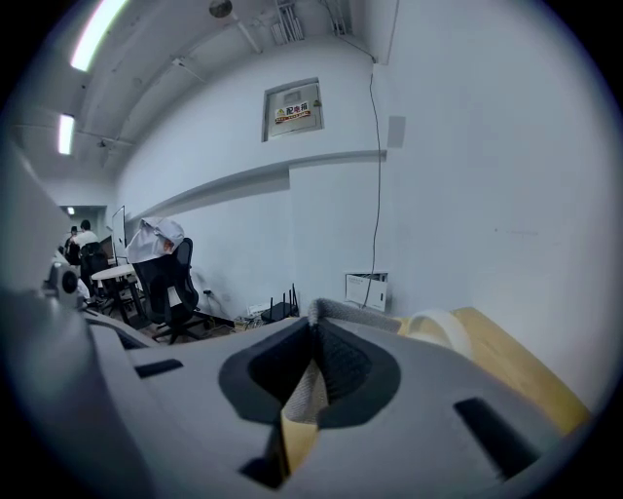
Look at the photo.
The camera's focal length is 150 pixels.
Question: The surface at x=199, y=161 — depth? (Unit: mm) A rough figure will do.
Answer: 1095mm

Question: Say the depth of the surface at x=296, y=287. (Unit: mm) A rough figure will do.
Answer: 1072mm

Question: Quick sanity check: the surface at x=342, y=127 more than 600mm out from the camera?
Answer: Yes

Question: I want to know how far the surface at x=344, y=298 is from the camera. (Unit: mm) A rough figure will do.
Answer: 1008mm

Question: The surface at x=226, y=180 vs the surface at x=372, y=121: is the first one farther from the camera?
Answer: Yes

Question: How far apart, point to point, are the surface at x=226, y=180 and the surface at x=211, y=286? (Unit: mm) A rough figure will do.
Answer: 1097mm

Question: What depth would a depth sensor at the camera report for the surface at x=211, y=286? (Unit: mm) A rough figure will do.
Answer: 1385mm

